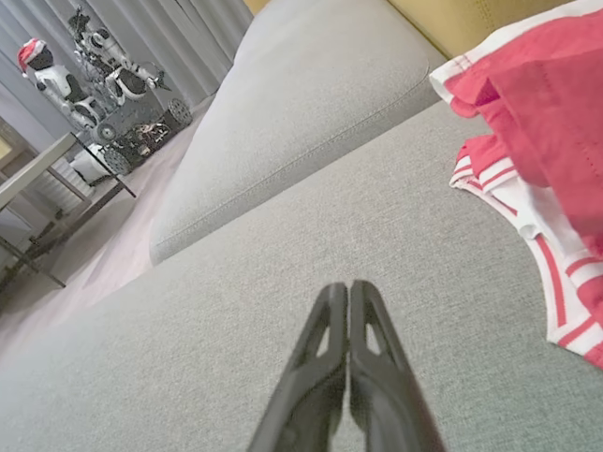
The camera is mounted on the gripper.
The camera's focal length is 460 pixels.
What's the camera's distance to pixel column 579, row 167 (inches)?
It's roughly 5.5 inches from the lens.
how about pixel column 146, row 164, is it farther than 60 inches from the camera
Yes
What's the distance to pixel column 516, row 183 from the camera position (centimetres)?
Approximately 24.1 centimetres.
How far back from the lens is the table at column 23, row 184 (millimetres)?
2166 millimetres from the camera.
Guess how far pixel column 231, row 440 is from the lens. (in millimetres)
Pixel column 231, row 440 sits about 249 millimetres away.
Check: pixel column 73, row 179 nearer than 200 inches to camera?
Yes
